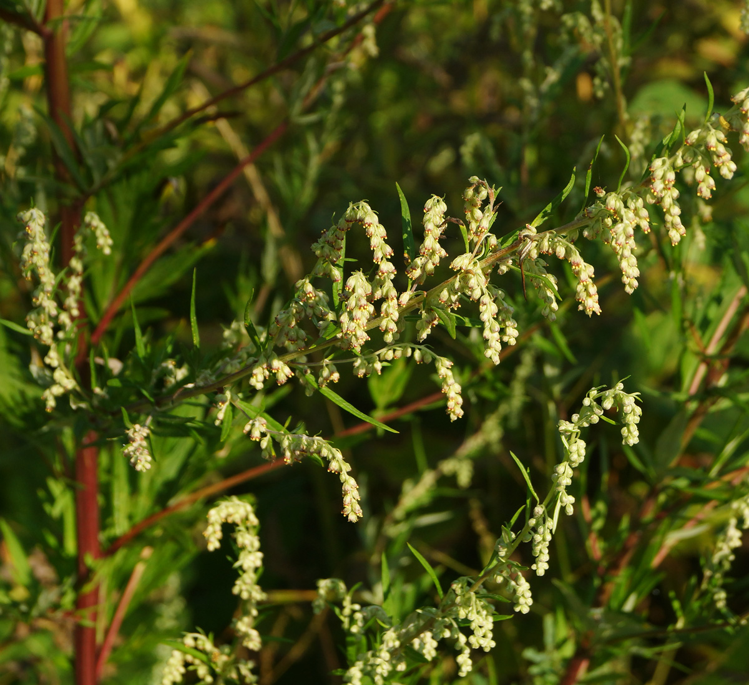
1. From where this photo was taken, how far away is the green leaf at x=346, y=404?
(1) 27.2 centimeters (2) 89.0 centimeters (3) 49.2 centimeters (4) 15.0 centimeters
1
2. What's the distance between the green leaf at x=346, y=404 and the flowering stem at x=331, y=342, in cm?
1.6 centimeters.
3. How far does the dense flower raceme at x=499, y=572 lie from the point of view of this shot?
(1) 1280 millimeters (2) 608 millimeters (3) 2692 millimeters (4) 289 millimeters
4
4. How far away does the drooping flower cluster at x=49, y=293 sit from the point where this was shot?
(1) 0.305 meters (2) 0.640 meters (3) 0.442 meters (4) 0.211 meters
1
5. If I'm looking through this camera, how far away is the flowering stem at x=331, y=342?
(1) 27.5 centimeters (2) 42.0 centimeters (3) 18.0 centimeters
1
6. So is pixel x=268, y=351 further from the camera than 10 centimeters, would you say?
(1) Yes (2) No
1
